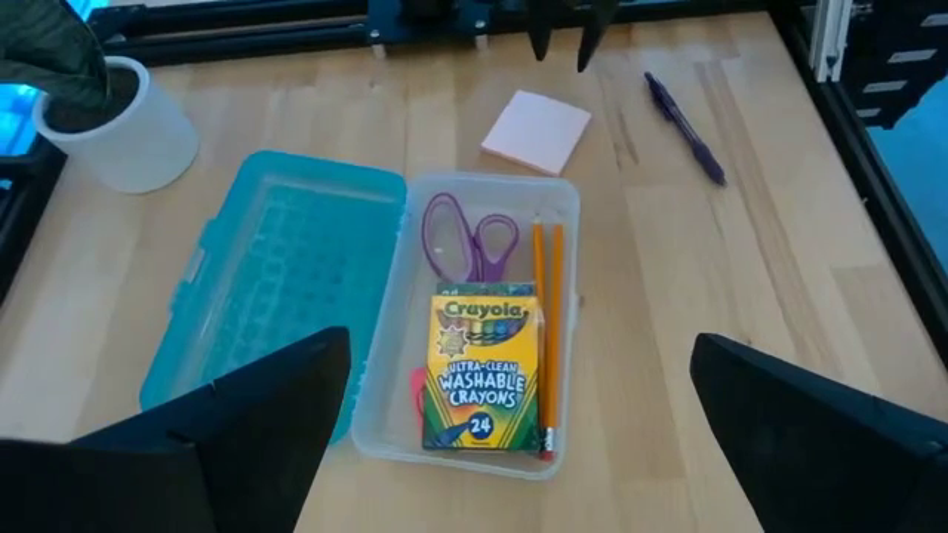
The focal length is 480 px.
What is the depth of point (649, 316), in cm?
34.9
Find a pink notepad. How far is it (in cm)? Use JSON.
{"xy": [538, 128], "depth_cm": 43.5}
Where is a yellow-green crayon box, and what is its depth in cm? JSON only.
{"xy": [482, 406], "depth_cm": 29.0}
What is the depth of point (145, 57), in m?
0.51
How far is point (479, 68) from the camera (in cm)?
48.1
